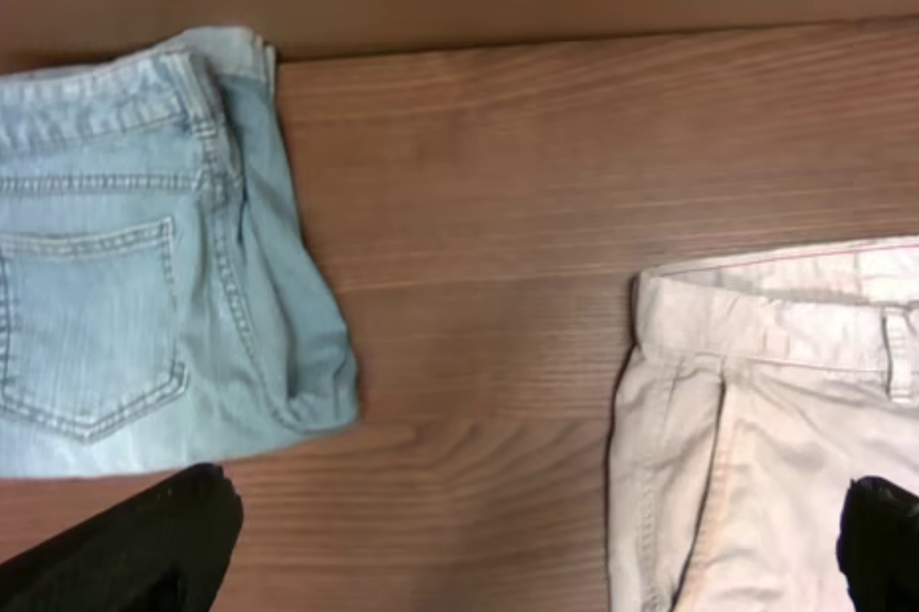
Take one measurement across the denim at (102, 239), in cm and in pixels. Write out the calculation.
Actual size: about 24.9 cm
Opposite edges: (67, 67), (149, 469)
Size in pixels = sqrt((149 - 67)^2 + (469 - 67)^2) = 410 px
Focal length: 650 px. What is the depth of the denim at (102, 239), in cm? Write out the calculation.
Distance from the camera = focal length * actual size / size in pixels = 650 * 24.9 / 410 = 39.5 cm
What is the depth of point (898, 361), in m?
0.385
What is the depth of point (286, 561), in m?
0.391
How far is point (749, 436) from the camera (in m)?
0.384
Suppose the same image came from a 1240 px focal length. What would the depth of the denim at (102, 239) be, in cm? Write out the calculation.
Distance from the camera = focal length * actual size / size in pixels = 1240 * 24.9 / 410 = 75.3 cm
